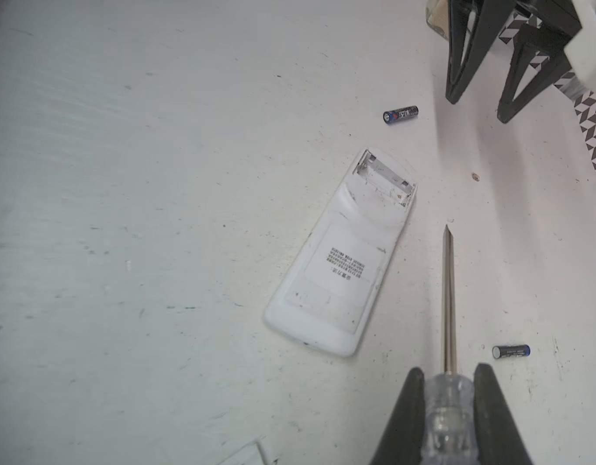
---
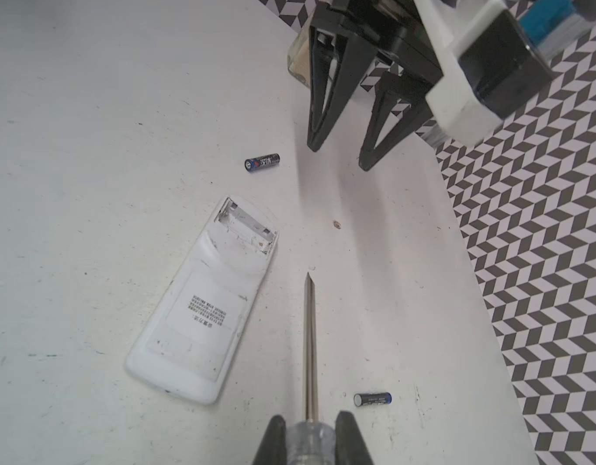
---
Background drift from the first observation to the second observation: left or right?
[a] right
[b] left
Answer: [b] left
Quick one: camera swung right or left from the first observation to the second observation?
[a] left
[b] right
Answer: [b] right
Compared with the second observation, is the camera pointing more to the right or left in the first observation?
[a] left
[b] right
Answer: [a] left
